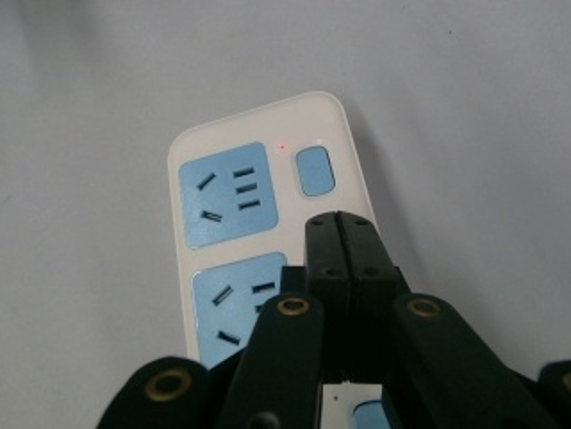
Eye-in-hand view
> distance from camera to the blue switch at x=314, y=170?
13.5 cm
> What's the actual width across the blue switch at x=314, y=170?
1.2 cm
